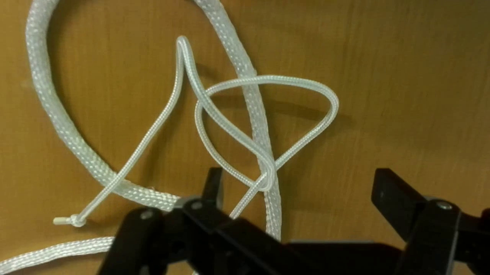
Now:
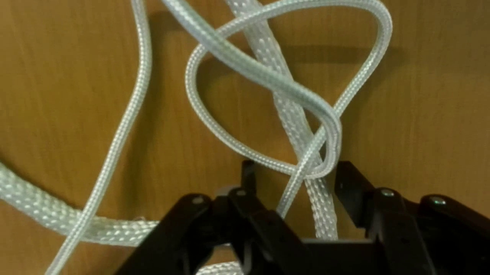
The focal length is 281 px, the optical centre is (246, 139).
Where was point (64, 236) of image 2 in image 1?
[103, 186]
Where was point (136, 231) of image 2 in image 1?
[146, 195]
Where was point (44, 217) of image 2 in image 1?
[94, 171]
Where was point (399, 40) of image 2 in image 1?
[350, 112]
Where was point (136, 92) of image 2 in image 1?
[166, 108]
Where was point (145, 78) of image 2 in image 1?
[174, 101]
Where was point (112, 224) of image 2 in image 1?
[133, 187]
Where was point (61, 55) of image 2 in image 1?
[127, 76]
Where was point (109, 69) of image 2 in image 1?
[154, 90]
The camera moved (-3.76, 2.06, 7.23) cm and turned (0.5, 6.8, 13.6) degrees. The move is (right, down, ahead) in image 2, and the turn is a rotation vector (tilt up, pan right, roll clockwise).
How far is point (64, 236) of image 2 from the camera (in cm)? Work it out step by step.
In image 1: (103, 186)
Lens distortion: small
With the camera's turn undone = (103, 186) rotated by (-0.5, -6.8, -13.6) degrees = (75, 231)
Parallax in x = 75 - 64 = 11 px
Pixels from centre = 75 - 246 = -171 px
Depth = (focal length * move right - pixels from centre * move ahead) / parallax = (281 * (-3.76) - (-171) * 7.23) / 11 = (-1056.56 - (-1236.33)) / 11 = 179.77 / 11 = 16.3 cm
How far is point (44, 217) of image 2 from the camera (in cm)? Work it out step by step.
In image 1: (94, 171)
Lens distortion: small
With the camera's turn undone = (94, 171) rotated by (-0.5, -6.8, -13.6) degrees = (61, 218)
Parallax in x = 61 - 44 = 17 px
Pixels from centre = 61 - 246 = -185 px
Depth = (focal length * move right - pixels from centre * move ahead) / parallax = (281 * (-3.76) - (-185) * 7.23) / 17 = (-1056.56 - (-1337.55)) / 17 = 280.99 / 17 = 16.5 cm
